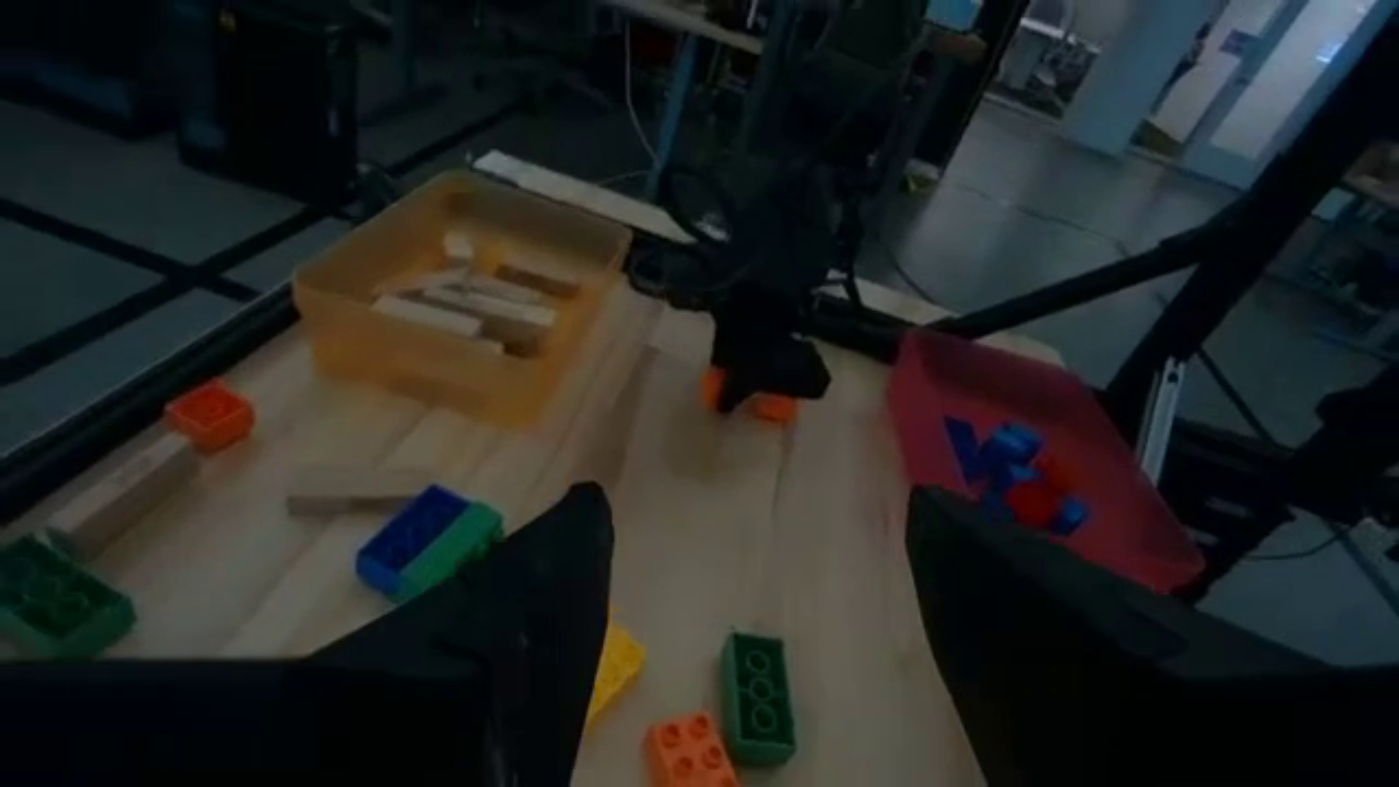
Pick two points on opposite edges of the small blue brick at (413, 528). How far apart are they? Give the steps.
Physical span ≈ 6.6 cm
Edge pixels: (369, 582), (446, 490)
Apparent span = √((446 - 369)² + (582 - 490)²) = 120 px
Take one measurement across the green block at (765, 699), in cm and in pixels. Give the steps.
Physical span ≈ 3.6 cm
Edge pixels: (722, 699), (790, 699)
Apparent span = 790 - 722 = 68 px
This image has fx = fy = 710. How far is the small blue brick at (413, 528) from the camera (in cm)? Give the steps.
Distance = focal length · physical span / apparent span = 710 · 6.6 / 120 = 39.0 cm
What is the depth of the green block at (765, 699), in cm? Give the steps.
Distance = focal length · physical span / apparent span = 710 · 3.6 / 68 = 37.6 cm
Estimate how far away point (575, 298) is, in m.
0.66
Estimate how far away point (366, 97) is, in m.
2.93
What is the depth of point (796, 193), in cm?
42.2
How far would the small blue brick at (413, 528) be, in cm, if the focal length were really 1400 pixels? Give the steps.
Distance = focal length · physical span / apparent span = 1400 · 6.6 / 120 = 77.0 cm
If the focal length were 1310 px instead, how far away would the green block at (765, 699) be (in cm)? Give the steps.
Distance = focal length · physical span / apparent span = 1310 · 3.6 / 68 = 69.4 cm
